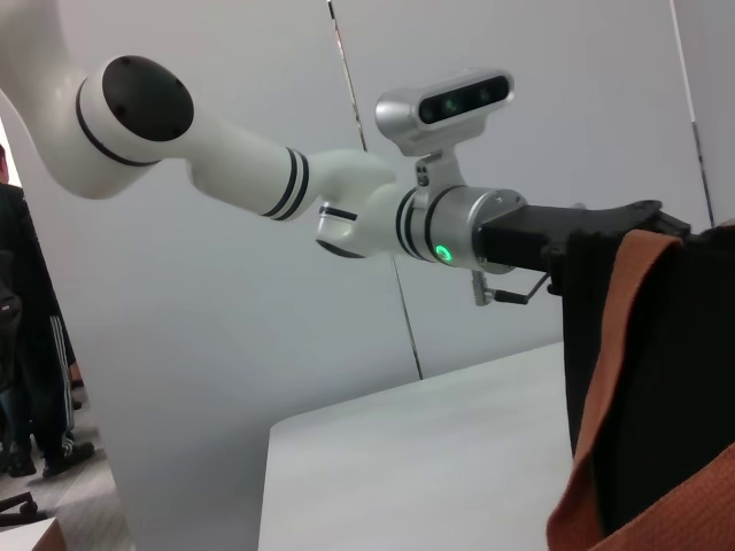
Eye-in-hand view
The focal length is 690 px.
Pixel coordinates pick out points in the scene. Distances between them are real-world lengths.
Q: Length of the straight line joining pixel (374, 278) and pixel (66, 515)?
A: 2.020m
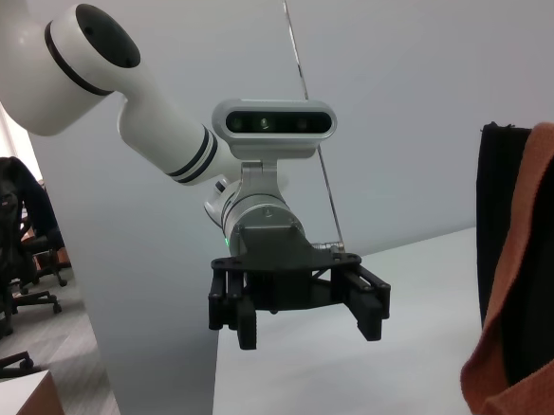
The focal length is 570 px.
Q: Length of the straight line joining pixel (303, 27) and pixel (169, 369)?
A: 0.556m
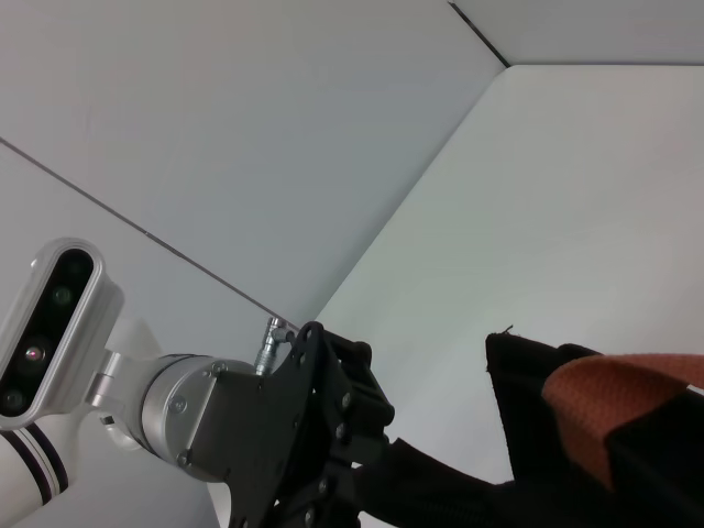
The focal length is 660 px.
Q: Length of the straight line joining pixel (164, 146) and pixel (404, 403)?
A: 0.364m
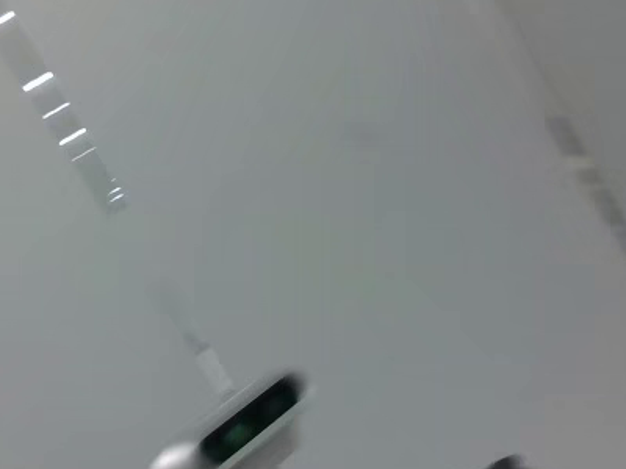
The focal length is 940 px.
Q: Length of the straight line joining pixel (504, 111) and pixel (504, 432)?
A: 0.305m
